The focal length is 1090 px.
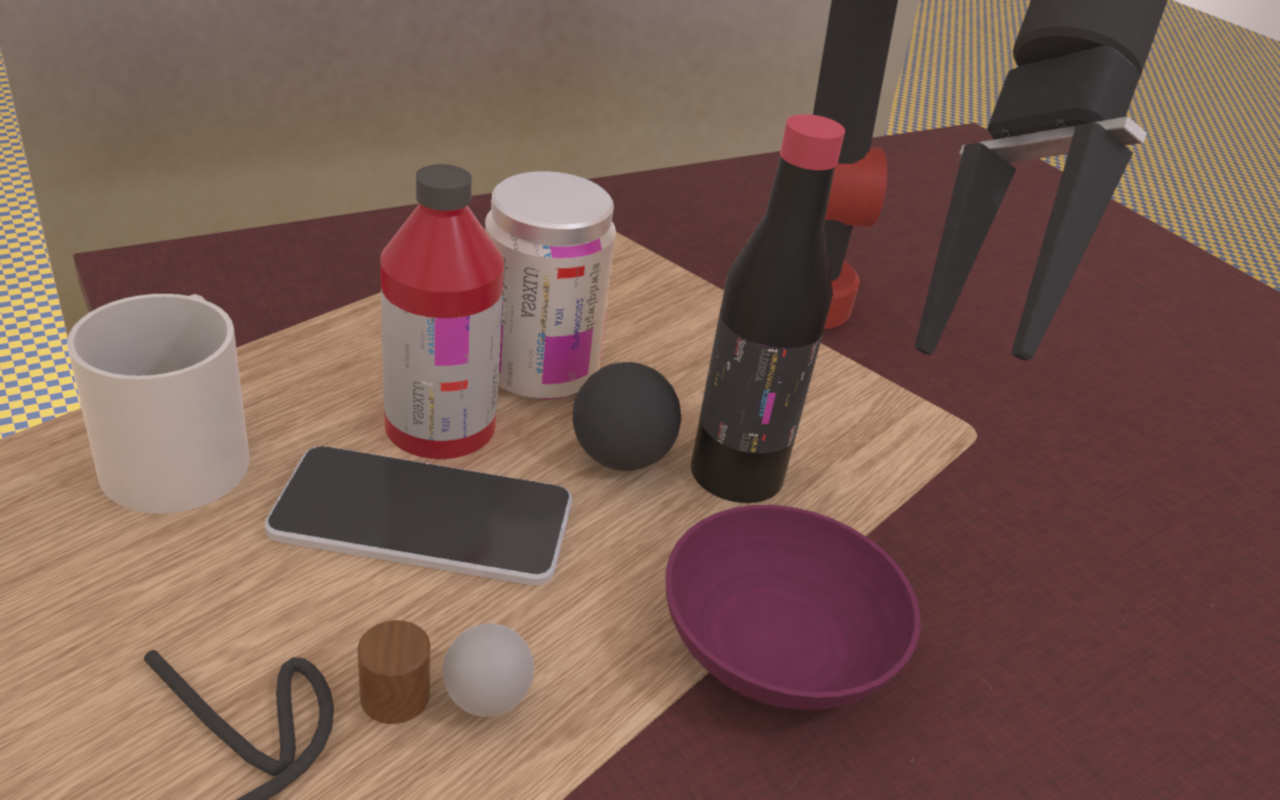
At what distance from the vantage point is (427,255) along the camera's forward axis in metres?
0.59

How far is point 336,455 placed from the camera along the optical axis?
25.27 inches

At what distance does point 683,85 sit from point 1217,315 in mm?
578

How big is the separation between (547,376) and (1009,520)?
307mm

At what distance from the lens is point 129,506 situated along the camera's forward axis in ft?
1.96

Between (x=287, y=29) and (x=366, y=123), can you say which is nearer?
(x=287, y=29)

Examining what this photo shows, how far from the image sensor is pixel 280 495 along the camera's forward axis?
0.61 meters

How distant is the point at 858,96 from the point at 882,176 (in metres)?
0.06

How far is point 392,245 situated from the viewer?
60.5cm

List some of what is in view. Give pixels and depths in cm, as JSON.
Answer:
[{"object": "mug", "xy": [166, 416], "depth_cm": 56.3}, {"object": "ball", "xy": [626, 416], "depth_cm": 63.1}]

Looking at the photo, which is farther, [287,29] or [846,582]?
[287,29]

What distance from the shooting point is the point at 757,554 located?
606 millimetres

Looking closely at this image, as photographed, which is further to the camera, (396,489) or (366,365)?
(366,365)

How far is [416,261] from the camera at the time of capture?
0.59 meters

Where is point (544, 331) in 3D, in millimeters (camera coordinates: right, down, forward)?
(-60, -43, 683)

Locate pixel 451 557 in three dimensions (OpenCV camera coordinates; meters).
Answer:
(-0.102, 0.085, 0.587)

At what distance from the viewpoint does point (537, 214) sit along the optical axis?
25.66 inches

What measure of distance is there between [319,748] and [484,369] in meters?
0.24
